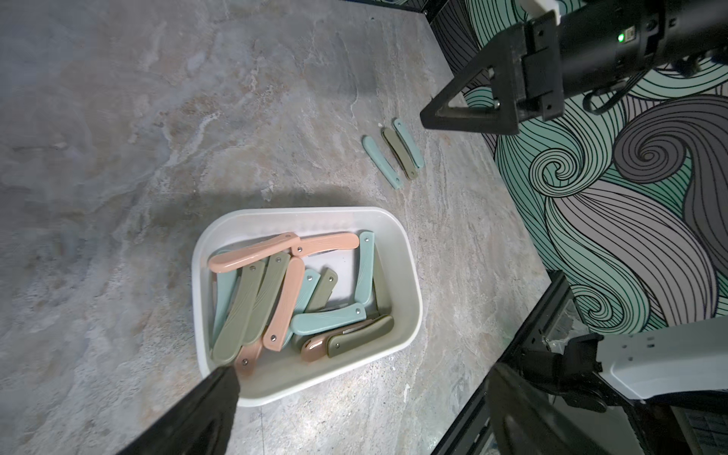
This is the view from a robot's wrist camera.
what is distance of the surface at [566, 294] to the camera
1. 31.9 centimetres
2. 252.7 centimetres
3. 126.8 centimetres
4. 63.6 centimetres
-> 4
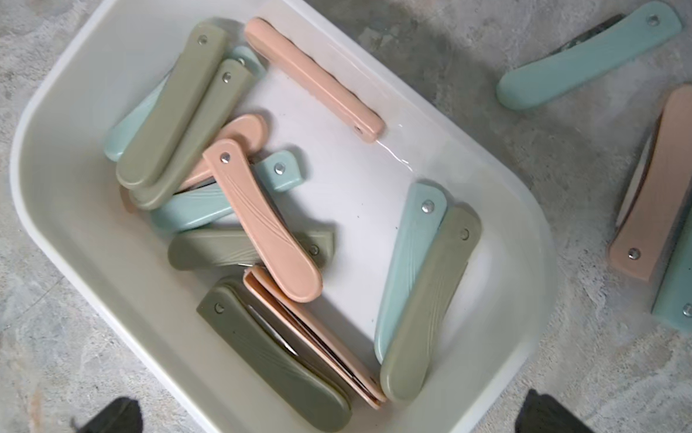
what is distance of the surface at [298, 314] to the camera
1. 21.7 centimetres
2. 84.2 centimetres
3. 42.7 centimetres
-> 1
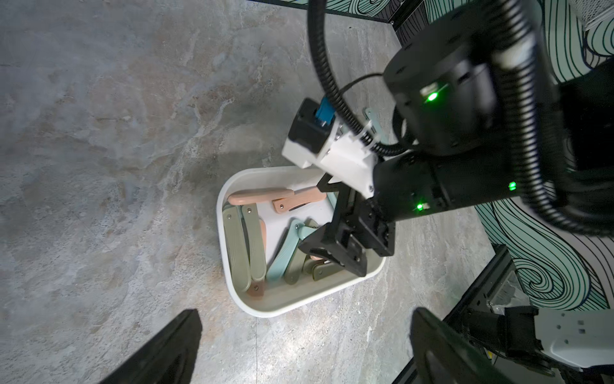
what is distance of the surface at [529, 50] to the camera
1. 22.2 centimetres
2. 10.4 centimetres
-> 2
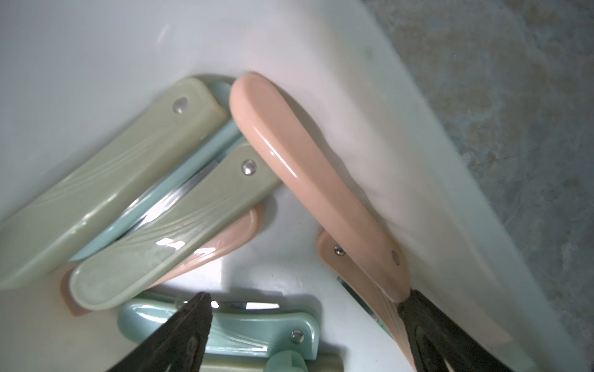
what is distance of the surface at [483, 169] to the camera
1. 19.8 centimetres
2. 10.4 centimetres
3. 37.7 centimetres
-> 2
